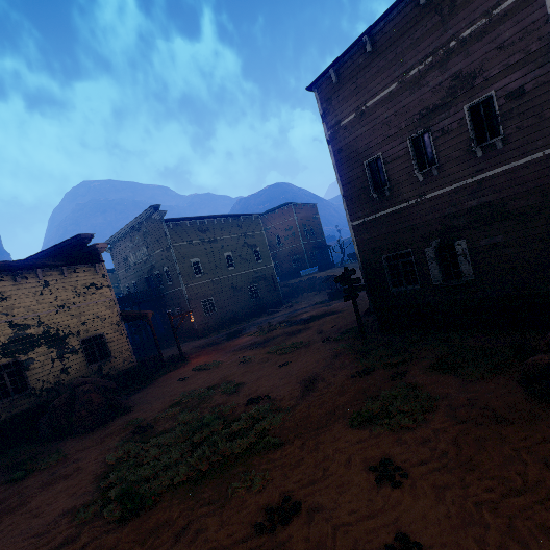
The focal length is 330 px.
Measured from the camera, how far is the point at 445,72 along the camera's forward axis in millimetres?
10475

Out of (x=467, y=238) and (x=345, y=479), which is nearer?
(x=345, y=479)

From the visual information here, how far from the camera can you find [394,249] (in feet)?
43.4

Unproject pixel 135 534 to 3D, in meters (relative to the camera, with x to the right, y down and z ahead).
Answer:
(-2.48, 4.67, 5.82)

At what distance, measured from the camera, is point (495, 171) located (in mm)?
9835

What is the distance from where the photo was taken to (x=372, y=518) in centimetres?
452

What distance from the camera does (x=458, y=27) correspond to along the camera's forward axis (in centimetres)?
995

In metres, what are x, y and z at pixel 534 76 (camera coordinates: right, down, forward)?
(6.82, -5.17, 8.72)

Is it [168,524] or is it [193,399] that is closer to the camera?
[168,524]

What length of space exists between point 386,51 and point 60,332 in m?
18.2

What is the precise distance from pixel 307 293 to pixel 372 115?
31.4m

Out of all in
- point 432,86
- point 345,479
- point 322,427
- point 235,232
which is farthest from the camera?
point 235,232

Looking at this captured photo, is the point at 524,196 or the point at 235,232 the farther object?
the point at 235,232

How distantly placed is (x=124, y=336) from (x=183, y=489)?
14166 millimetres

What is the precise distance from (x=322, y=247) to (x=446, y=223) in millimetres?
41225

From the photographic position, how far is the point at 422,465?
5.30 metres

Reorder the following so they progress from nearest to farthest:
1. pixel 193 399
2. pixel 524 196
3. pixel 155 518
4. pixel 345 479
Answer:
pixel 345 479, pixel 155 518, pixel 524 196, pixel 193 399

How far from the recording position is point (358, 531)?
434 centimetres

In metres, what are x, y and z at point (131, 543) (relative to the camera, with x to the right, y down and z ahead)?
(-2.47, 4.65, 5.61)

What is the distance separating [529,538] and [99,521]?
7395 millimetres

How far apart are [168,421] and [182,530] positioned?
20.5 ft

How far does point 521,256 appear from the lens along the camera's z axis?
31.8 ft

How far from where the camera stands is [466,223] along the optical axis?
35.5 feet
